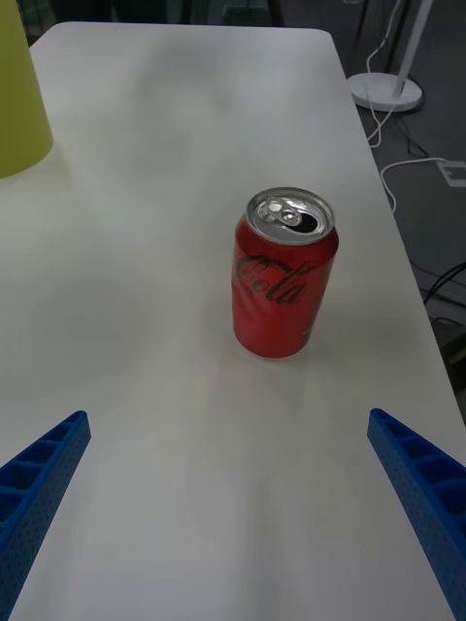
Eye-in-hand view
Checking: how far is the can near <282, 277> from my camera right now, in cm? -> approximately 23.0 centimeters
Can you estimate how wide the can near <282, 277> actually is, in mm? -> approximately 63 millimeters
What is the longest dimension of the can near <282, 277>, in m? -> approximately 0.130 meters
